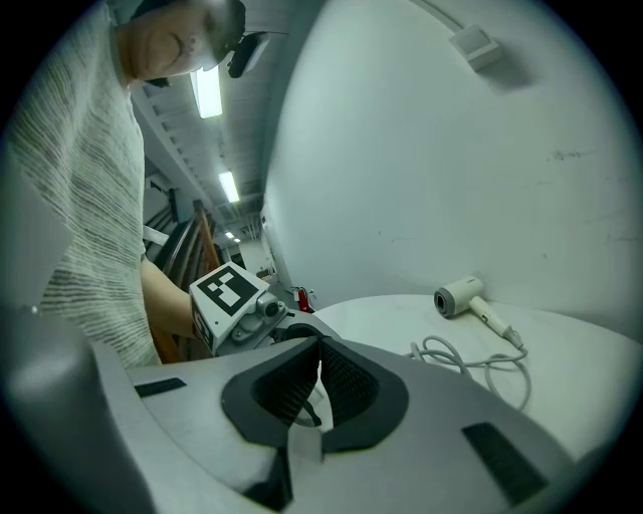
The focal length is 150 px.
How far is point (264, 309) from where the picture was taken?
16.0 cm

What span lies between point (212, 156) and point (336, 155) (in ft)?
6.888

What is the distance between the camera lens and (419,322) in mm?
324

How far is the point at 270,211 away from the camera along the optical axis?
260.9cm

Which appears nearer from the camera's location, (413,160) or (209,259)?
(413,160)

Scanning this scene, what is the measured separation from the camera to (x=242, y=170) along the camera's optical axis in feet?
7.410

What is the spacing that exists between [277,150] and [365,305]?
167.8 centimetres

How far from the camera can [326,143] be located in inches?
26.48

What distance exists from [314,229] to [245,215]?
3.374 m

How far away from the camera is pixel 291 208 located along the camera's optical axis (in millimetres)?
1508

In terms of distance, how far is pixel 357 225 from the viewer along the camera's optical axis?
69.1 cm

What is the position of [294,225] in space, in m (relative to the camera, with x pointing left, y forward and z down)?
(0.285, 1.573, -0.368)

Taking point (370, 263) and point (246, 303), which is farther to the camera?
point (370, 263)

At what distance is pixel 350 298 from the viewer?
3.179 feet

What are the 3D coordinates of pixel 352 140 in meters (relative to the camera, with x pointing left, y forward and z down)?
(-0.124, 0.518, -0.491)

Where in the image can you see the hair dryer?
[461,298]

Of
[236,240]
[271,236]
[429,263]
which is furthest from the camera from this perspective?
[236,240]

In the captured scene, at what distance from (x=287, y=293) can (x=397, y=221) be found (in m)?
3.157
